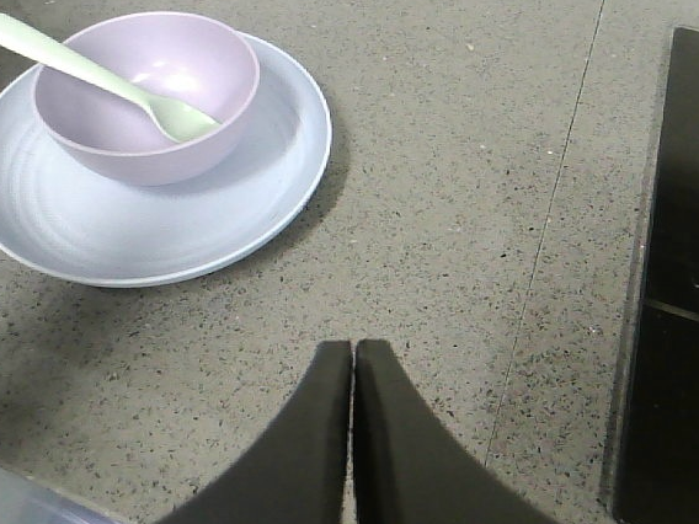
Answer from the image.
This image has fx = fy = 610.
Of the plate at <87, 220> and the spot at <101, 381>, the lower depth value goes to the spot at <101, 381>.
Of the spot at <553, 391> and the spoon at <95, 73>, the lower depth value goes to the spot at <553, 391>.
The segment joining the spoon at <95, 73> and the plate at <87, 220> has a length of 9.8 cm.
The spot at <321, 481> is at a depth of 7.2 cm.
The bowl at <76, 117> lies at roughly 39.0 cm from the camera.
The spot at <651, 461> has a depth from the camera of 29.1 cm.
